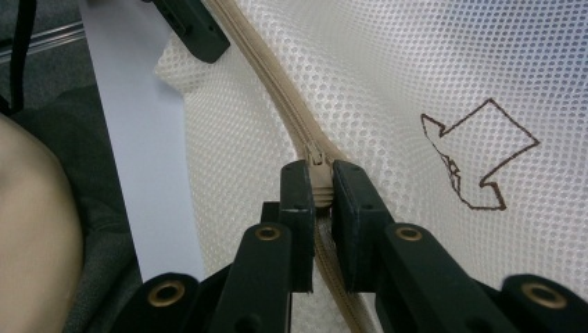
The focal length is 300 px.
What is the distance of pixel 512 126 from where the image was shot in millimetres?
168

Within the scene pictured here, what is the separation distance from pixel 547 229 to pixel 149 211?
0.21 meters

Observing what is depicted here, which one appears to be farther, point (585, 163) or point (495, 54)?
point (495, 54)

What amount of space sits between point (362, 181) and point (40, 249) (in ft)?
0.69

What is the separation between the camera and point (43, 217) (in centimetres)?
20.0

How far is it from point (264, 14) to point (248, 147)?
0.210 ft

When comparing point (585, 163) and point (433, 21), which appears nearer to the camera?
point (585, 163)

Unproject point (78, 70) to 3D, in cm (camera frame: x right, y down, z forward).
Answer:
(-72.9, -32.5, 101.3)

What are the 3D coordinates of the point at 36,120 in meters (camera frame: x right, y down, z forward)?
(-0.238, -0.043, 0.278)

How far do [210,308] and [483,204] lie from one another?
15.6 cm

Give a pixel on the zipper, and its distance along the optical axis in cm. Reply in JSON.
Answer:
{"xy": [271, 83], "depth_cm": 12.8}

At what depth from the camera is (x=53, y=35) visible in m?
1.04

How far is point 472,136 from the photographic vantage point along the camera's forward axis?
0.17 meters

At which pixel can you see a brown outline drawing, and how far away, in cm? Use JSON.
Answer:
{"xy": [479, 157], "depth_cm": 16.8}

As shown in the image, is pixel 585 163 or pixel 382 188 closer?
pixel 382 188

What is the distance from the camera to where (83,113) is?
11.25 inches

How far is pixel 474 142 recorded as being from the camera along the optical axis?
17.1cm

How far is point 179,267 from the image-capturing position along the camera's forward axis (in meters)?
0.16

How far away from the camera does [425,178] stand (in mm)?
134
